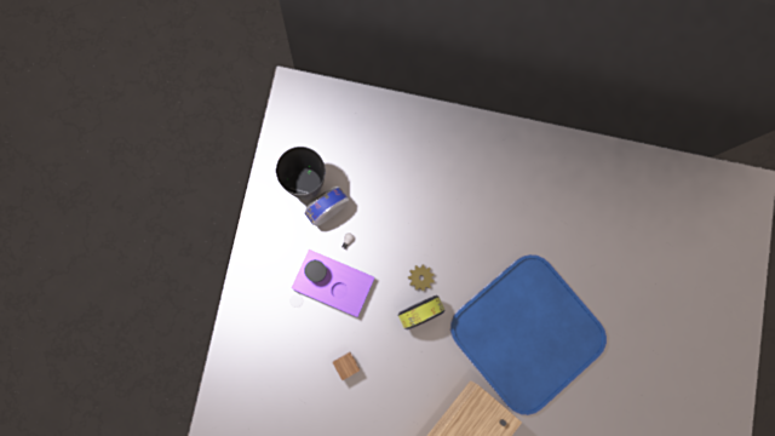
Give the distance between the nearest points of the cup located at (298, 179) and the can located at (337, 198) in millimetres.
Approximately 7 millimeters
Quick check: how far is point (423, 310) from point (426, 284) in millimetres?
Approximately 91 millimeters
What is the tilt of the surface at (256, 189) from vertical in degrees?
Approximately 90 degrees
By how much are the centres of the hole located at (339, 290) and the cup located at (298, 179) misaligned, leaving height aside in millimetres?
Approximately 218 millimeters
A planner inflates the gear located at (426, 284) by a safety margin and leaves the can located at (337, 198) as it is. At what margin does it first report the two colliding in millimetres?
Approximately 176 millimeters
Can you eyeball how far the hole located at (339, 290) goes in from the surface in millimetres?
Approximately 11 millimeters
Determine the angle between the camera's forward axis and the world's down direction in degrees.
Approximately 9 degrees
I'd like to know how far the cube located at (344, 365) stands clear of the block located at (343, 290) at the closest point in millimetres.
Approximately 65 millimeters
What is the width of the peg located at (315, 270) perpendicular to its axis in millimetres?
Approximately 41 millimeters
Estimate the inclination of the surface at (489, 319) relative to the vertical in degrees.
Approximately 90 degrees
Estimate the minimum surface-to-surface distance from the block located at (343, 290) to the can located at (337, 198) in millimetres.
Approximately 43 millimeters
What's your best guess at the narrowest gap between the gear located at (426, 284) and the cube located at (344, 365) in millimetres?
Approximately 169 millimeters
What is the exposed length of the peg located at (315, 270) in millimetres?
Approximately 33 millimeters
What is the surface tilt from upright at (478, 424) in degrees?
Approximately 90 degrees
